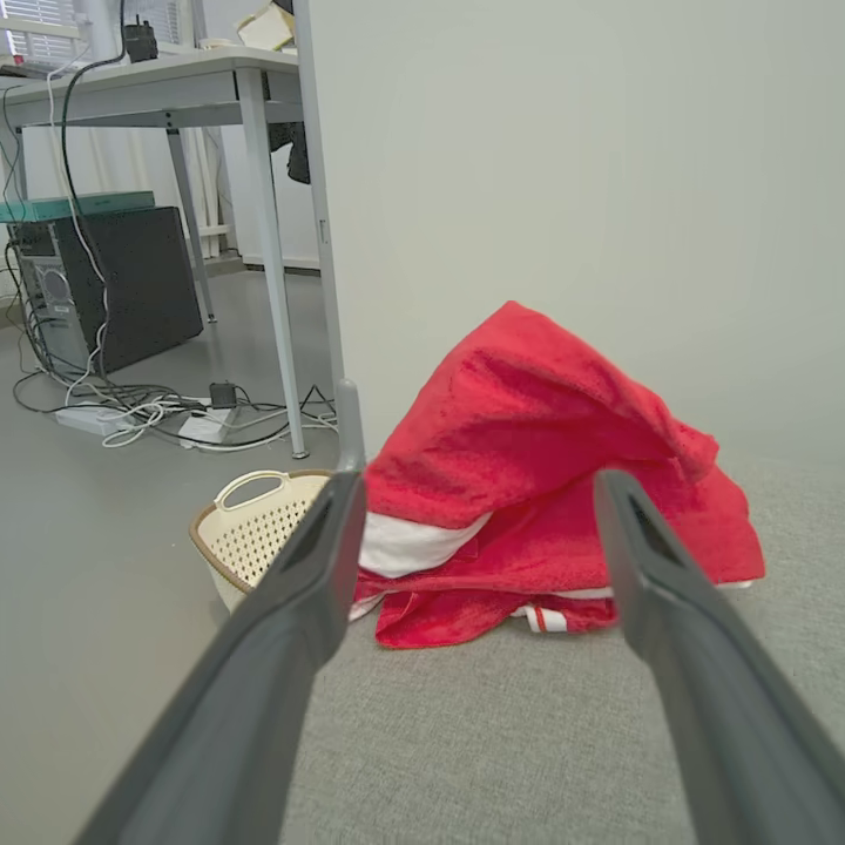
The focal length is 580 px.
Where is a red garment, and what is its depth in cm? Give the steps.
Position in the image: (532, 414)
Endpoints: (481, 324), (576, 629)
Size in pixels = √((576 − 481)² + (629 − 324)²) = 319 px
True size ≈ 15.4 cm
Distance = focal length × true size ÷ size in pixels = 580 × 15.4 ÷ 319 = 28.0 cm
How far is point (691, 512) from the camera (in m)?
0.272
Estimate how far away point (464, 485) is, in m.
0.271
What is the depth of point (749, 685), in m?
0.064
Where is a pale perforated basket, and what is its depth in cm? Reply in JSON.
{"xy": [240, 532], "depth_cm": 78.8}
